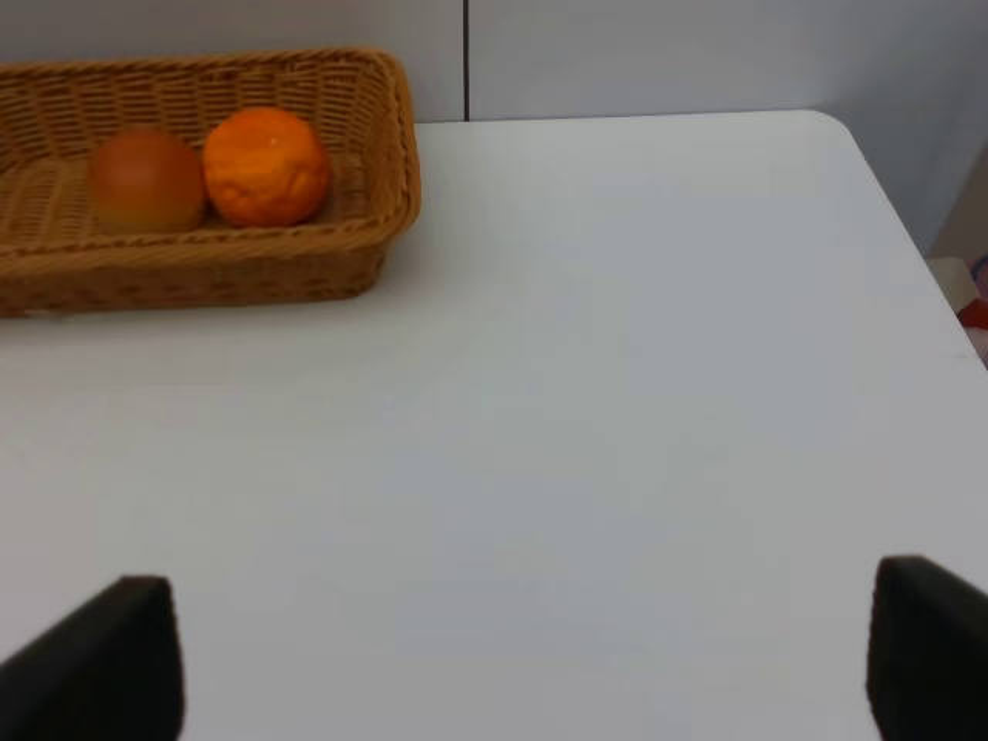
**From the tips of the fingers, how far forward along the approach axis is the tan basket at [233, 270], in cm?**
Looks like 38.1 cm.

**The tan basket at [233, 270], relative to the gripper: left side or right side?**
For the tan basket at [233, 270], it's left.

